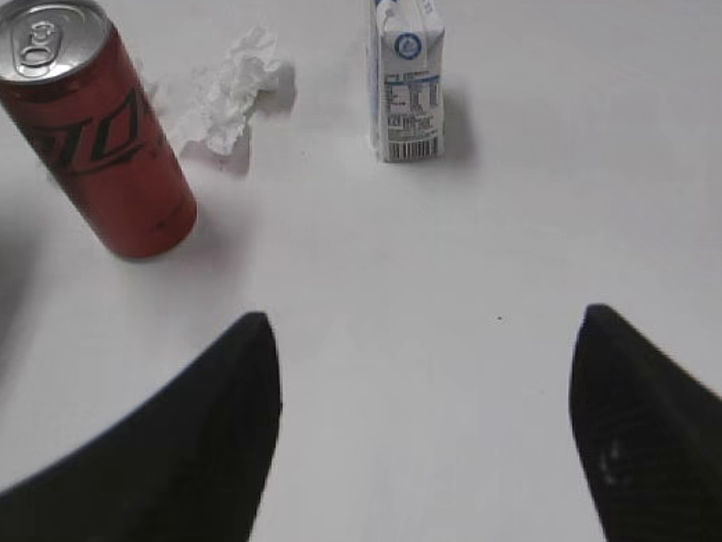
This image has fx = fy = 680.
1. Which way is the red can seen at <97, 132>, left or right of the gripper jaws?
left
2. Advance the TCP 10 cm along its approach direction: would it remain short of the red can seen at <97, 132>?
yep
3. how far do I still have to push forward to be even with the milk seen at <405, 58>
25.6 cm
